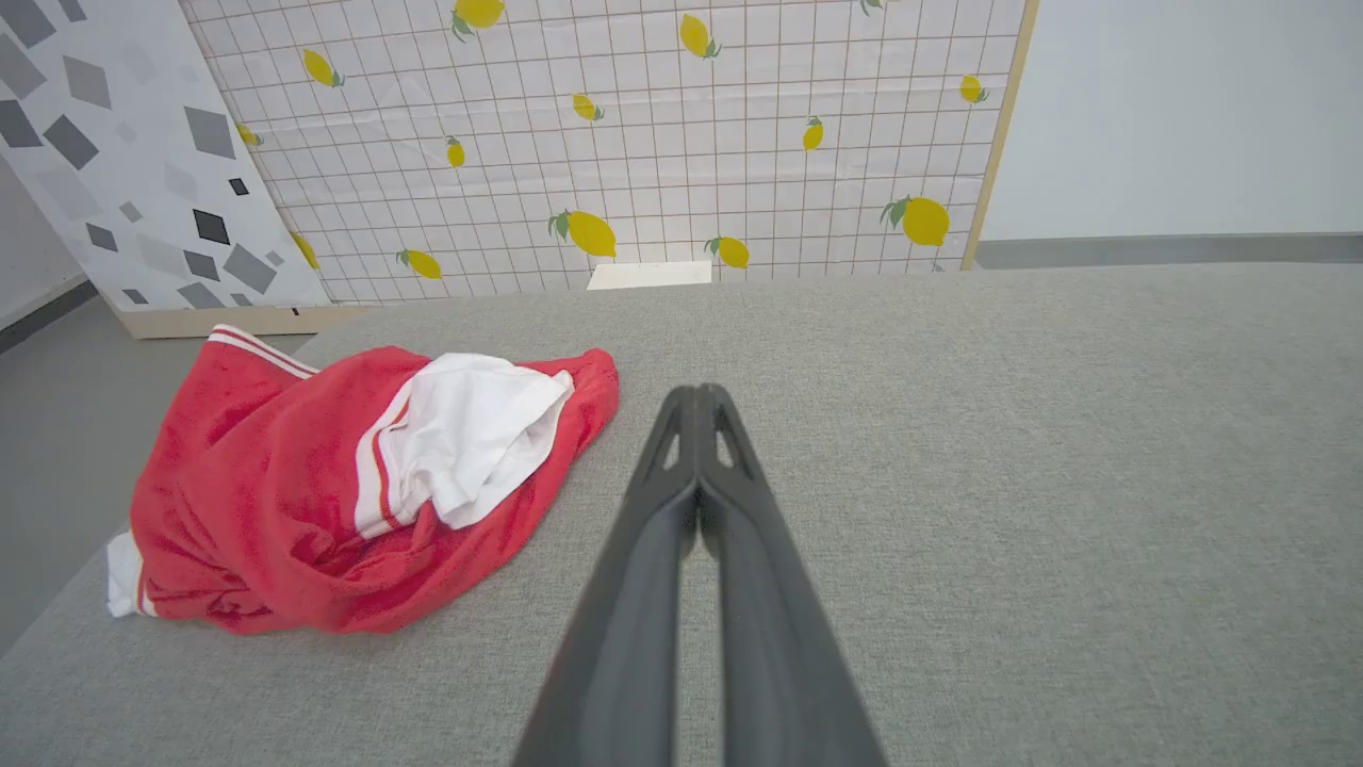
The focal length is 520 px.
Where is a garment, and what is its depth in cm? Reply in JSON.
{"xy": [319, 490], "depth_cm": 20.9}
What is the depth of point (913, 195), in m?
0.868
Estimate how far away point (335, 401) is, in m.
0.260
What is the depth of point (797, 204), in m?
0.889
